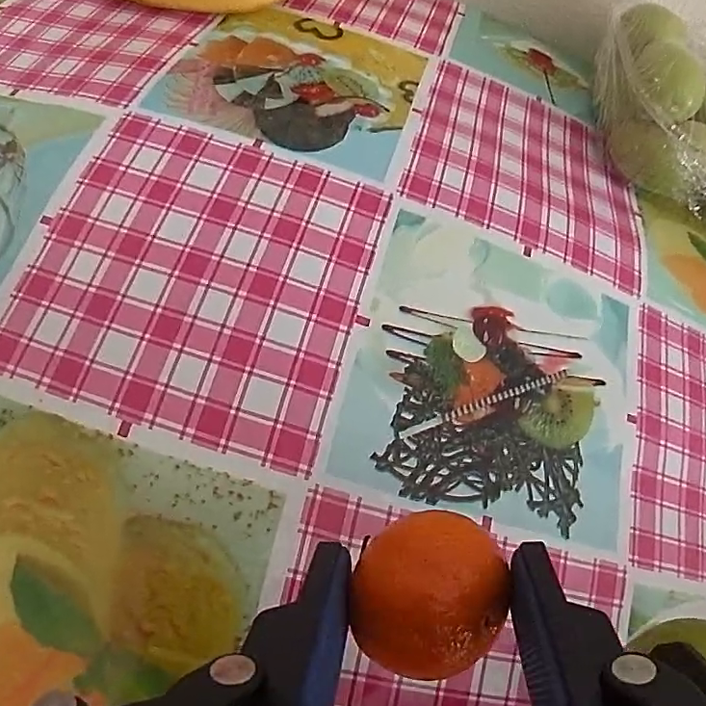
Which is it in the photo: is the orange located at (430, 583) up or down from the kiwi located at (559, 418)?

Down.

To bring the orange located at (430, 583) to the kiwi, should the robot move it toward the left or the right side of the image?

Right.

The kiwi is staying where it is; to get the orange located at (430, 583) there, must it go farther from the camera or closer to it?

Farther.

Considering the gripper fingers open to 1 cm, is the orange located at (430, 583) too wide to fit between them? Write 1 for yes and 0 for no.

1

